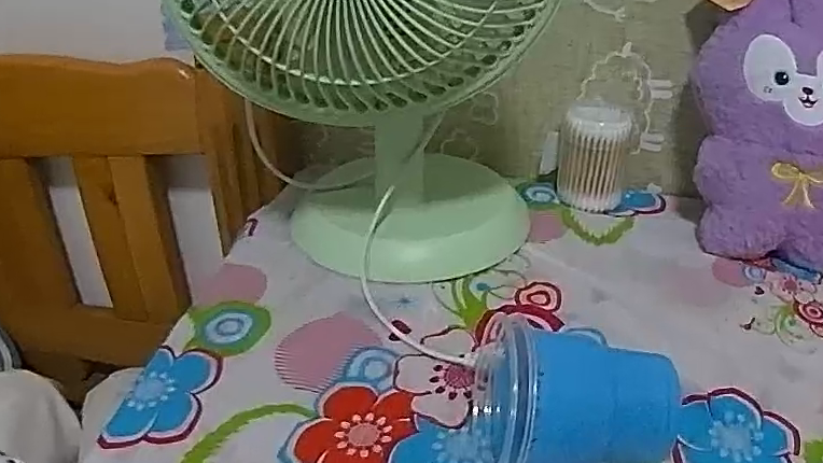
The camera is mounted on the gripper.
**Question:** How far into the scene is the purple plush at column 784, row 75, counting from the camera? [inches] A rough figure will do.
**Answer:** It's 16 in away.

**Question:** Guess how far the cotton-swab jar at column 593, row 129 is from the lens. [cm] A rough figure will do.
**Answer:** About 48 cm.

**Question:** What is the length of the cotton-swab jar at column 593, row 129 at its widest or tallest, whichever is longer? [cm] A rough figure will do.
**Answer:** 9 cm.

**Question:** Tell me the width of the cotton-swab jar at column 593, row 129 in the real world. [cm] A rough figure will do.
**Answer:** About 5 cm, judging by the image.

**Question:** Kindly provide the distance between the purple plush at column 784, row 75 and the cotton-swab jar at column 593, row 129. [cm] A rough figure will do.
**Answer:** 15 cm or so.

